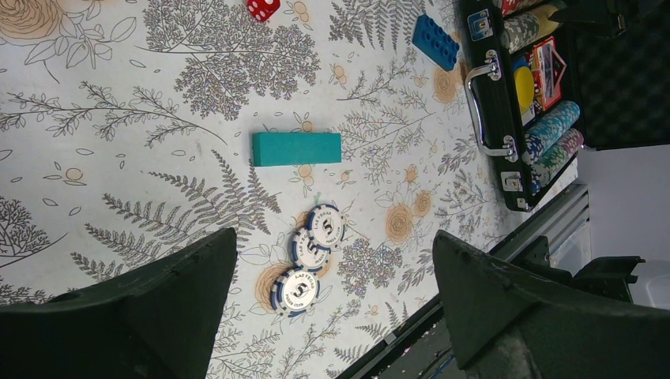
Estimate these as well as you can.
Determine whether the yellow disc is within 30cm of the end-effector fingertips.
=> nope
I need to line up with the green brick at column 282, row 149. How far sideways? I need it in centimetres.
=> left: 4.0cm
is the blue brick at column 431, row 39 left of the jaws
=> nope
Distance from the jaw tips to the green brick at column 282, row 149 along the approach axis? I need it in centimetres.
=> around 11.2cm
Along the direction of approach, how far does the blue brick at column 431, row 39 lie ahead of the tips? I need it in centimetres.
=> around 27.4cm
